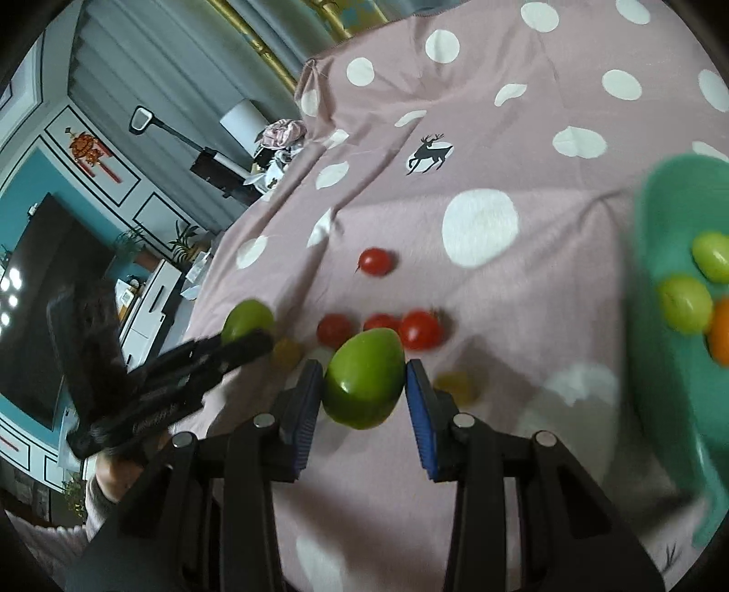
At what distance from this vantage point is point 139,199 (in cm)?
166.2

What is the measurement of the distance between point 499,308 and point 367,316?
0.370ft

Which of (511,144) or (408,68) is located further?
(408,68)

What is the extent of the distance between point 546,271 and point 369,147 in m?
0.382

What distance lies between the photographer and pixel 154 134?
1270mm

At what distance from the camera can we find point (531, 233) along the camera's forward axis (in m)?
0.177

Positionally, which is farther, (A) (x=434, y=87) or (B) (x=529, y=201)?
(A) (x=434, y=87)

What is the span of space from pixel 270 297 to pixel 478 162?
0.992ft

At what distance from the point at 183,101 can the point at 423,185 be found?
1603 mm

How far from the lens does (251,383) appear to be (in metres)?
0.249

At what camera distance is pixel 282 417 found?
3.08 inches

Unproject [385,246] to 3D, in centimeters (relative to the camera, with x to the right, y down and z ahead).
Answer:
(1.8, -5.0, 27.1)

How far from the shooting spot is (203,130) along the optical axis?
3.857 ft

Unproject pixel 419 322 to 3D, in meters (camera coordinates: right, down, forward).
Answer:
(0.035, 0.016, 0.184)

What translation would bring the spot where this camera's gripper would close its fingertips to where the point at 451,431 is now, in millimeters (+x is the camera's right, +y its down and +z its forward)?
(24, 2, -57)

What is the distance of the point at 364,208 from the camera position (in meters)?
0.289

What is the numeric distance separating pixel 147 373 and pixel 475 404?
0.236 metres

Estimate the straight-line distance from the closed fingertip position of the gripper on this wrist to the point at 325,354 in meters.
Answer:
0.121

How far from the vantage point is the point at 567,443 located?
0.094 meters

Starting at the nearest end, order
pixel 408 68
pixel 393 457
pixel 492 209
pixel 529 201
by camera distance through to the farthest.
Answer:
pixel 393 457 → pixel 529 201 → pixel 492 209 → pixel 408 68

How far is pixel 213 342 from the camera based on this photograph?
0.195 metres

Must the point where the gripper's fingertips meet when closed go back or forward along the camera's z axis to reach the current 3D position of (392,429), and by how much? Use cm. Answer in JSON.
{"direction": "forward", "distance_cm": 4.4}

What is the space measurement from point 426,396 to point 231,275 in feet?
1.446

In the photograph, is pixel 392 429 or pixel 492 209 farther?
pixel 492 209

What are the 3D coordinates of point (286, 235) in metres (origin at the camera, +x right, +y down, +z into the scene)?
(-0.124, -0.098, 0.417)

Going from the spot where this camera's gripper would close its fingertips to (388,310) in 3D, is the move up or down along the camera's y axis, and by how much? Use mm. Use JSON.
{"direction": "up", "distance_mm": 26}

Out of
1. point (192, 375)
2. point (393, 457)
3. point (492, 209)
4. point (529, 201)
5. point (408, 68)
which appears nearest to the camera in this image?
point (192, 375)
